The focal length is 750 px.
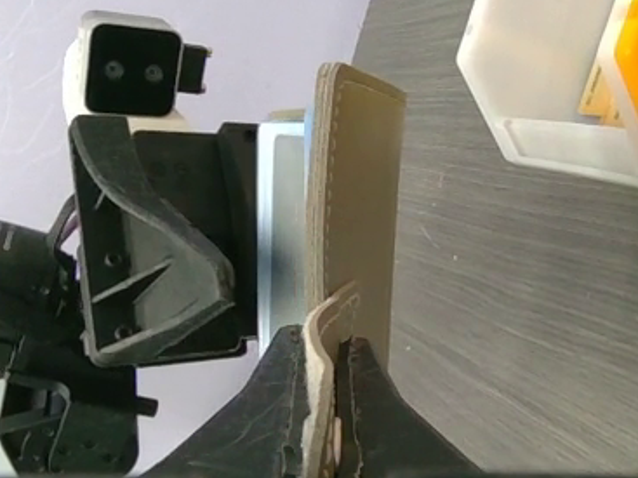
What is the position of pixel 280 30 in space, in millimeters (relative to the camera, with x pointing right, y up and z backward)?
(-39, 217, -793)

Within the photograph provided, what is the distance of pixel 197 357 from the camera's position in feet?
0.99

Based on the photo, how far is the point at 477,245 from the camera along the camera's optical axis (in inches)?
18.41

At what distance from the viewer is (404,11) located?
657 millimetres

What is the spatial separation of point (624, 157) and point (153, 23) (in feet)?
0.71

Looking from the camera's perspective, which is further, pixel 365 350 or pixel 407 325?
pixel 407 325

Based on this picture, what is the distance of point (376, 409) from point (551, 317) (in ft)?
1.02

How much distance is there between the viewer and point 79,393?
378mm

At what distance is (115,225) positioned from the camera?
0.965 ft

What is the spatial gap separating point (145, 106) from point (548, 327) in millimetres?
230

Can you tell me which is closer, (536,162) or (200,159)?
(200,159)

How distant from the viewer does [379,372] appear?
11.6cm

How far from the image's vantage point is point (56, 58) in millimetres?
729

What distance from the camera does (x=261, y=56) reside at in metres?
0.79

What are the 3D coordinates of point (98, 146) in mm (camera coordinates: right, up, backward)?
(-86, 36, -297)

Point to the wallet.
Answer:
(362, 190)

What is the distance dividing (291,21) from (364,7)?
0.280 ft
